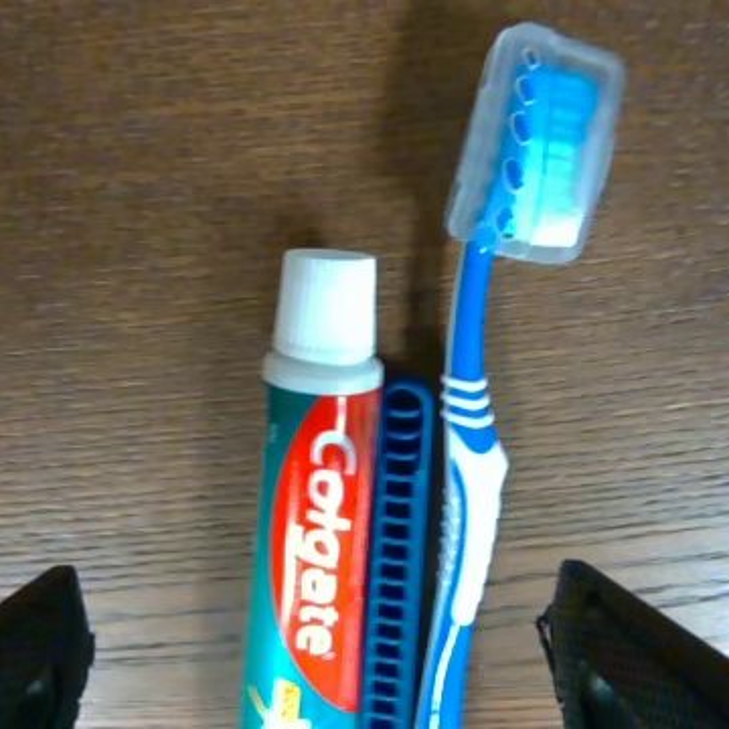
Which gripper-frame move puts the fingers right at the toothbrush at x=539, y=138?
A. right by 3.5 cm, then down by 5.9 cm, then forward by 4.0 cm
B. left by 3.5 cm, then down by 5.9 cm, then forward by 4.0 cm
C. left by 3.5 cm, then up by 5.9 cm, then forward by 4.0 cm
D. right by 3.5 cm, then up by 5.9 cm, then forward by 4.0 cm
=> D.
